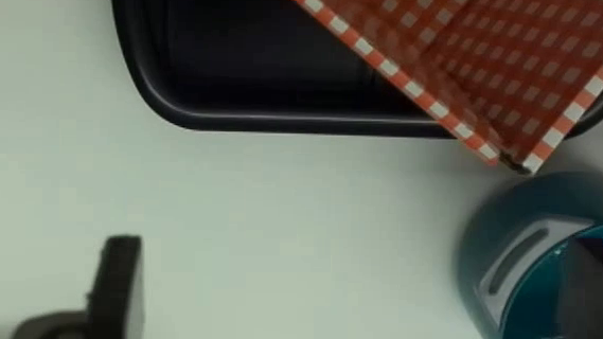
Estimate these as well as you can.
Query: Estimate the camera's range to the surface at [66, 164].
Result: Its depth is about 40.9 cm.
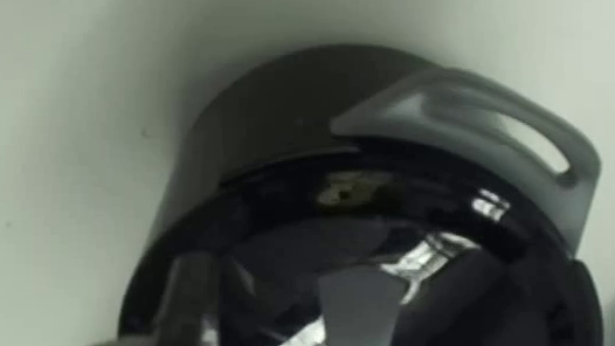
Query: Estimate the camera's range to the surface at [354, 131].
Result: Its depth is about 18.4 cm.
